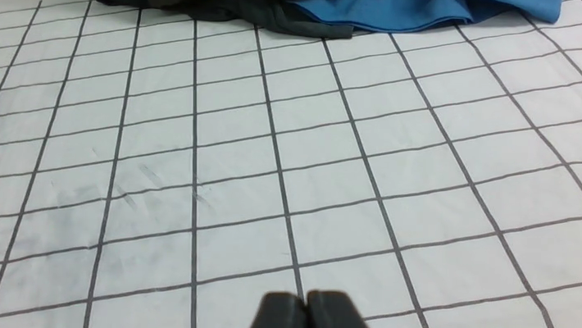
Work out which of point x=260, y=99 and point x=430, y=324 is closer to the camera.
point x=430, y=324

Estimate how far from the lens point x=145, y=314 is. Roughly is fine.
33 centimeters

I need the depth offset of point x=287, y=2 relative to point x=558, y=314, please. Roughly is fine.
27 centimeters

